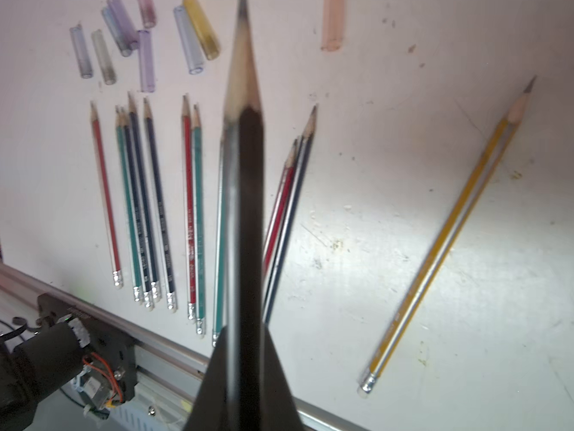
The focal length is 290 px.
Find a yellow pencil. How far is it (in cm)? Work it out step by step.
Pixel: (446, 239)
Endpoints: (363, 392), (533, 78)
Size in the image = √((533 − 363)² + (392 − 78)²) = 357 px
Actual size ≈ 18.8 cm
Depth = focal length × actual size ÷ size in the image = 290 × 18.8 ÷ 357 = 15.3 cm
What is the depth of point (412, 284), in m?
0.17
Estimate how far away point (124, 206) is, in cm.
29.6
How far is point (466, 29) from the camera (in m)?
0.14
